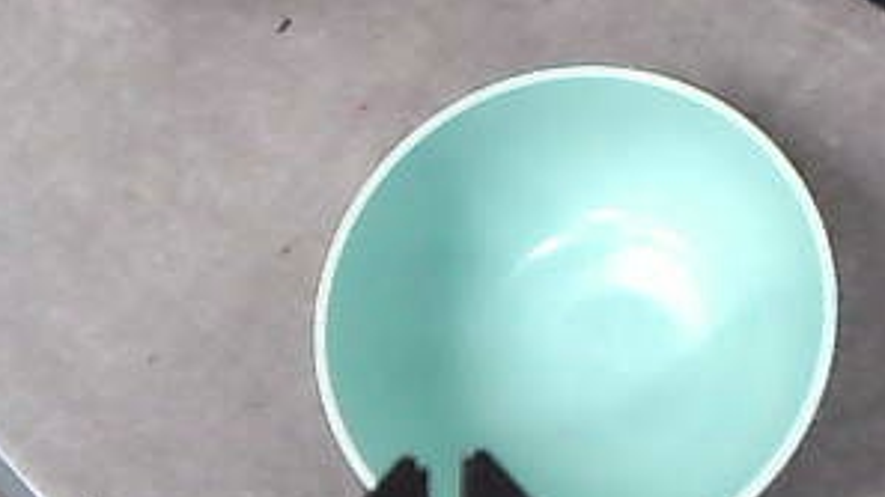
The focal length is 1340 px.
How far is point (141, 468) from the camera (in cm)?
38.0
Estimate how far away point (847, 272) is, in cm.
34.3
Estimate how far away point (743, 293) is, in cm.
33.3
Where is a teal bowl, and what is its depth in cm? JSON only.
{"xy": [582, 284], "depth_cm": 35.8}
